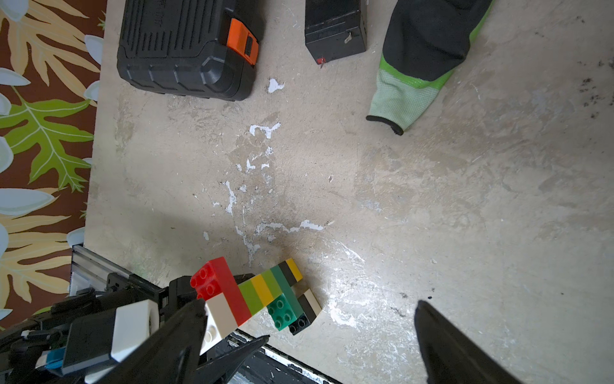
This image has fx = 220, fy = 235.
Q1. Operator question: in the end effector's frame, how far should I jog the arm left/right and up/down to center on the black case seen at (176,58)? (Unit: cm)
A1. 19.8 cm left; 11.0 cm up

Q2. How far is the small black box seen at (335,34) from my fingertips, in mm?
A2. 277 mm

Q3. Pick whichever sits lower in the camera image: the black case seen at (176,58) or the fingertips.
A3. the fingertips

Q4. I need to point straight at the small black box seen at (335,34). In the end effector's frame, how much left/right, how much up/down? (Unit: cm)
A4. 3.3 cm right; 12.9 cm up

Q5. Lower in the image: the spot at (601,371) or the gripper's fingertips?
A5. the spot at (601,371)

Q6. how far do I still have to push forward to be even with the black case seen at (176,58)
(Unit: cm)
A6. 31.0 cm

